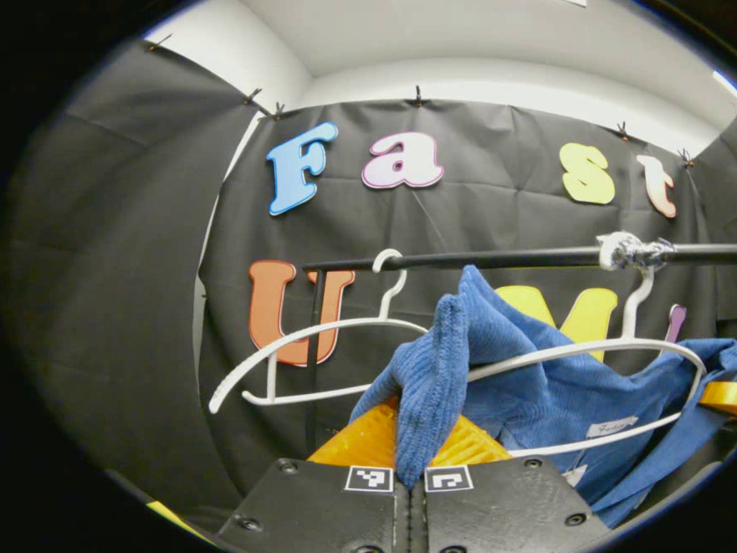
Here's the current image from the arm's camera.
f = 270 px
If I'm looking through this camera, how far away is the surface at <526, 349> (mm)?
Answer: Depth: 132 millimeters.
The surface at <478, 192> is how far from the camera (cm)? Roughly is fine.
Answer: Depth: 58 centimeters.
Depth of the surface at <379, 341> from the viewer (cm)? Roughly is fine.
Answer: 58 centimeters from the camera.
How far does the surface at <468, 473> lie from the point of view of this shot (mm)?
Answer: The camera is 57 millimeters from the surface at <468, 473>.
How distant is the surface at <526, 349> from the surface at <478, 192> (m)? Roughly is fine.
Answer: About 0.56 meters.
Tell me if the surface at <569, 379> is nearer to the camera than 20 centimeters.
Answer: yep
